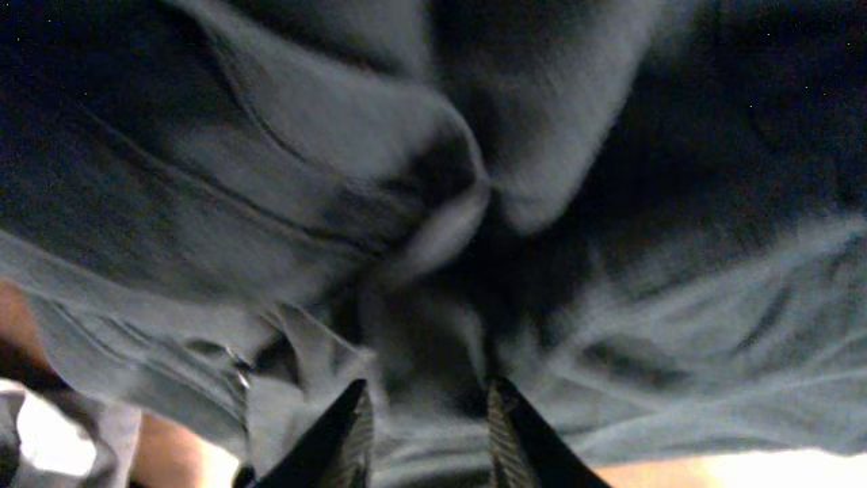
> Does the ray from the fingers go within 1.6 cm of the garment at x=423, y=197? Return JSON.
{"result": false}
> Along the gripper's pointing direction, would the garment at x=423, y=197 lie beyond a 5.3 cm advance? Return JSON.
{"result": false}
